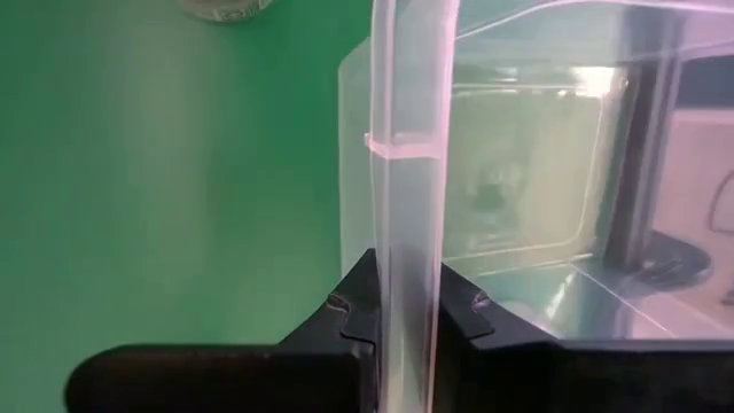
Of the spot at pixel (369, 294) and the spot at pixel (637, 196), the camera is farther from the spot at pixel (637, 196).
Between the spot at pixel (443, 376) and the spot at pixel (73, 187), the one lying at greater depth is the spot at pixel (73, 187).
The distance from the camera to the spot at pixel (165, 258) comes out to 21.1cm.
